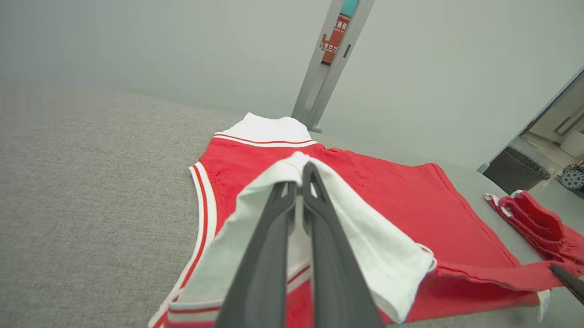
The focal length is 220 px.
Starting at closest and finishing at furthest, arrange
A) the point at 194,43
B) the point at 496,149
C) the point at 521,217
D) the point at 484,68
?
1. the point at 521,217
2. the point at 194,43
3. the point at 484,68
4. the point at 496,149

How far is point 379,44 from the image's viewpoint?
0.618 m

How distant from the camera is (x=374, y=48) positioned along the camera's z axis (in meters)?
0.622

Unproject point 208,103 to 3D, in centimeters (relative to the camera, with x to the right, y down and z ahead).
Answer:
(-25.2, -15.2, 64.4)

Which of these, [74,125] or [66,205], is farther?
[74,125]

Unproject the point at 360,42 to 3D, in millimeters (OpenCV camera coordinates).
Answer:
(181, -310, 606)

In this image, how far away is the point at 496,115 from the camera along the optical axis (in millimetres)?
879

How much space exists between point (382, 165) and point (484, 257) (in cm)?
18.6

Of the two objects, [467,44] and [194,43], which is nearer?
[194,43]

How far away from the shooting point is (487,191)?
1.587ft

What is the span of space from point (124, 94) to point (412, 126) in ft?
2.836

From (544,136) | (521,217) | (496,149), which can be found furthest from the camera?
(544,136)

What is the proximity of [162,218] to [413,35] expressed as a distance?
73.8 centimetres

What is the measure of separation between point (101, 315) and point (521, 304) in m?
0.422

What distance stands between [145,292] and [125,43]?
60.3cm

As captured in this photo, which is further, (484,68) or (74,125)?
(484,68)

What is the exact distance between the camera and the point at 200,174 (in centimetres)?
23.6

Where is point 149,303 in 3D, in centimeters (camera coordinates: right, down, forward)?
(-9.9, 10.2, 14.4)

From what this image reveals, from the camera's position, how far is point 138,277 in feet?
0.503

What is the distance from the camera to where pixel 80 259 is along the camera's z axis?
0.488 ft

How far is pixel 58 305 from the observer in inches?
4.96

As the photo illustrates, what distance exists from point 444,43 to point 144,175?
0.819 metres

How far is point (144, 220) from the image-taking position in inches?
7.29
